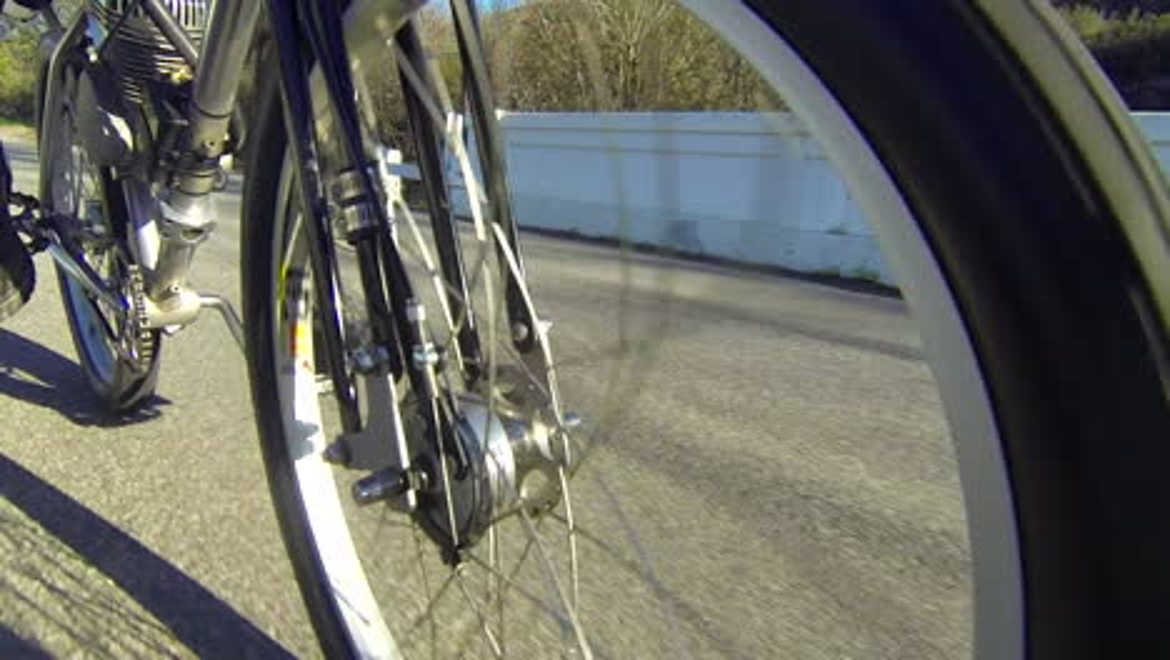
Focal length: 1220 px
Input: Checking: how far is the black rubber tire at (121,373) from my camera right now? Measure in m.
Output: 2.04
